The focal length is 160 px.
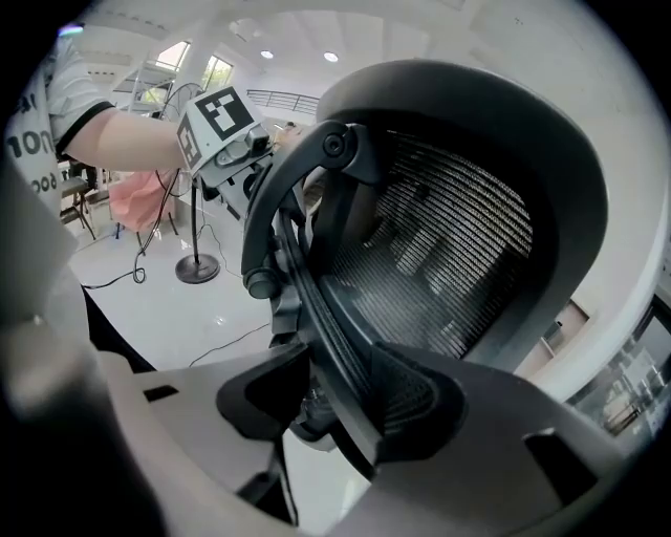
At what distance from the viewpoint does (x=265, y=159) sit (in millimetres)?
183

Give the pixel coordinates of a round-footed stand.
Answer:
[195, 272]
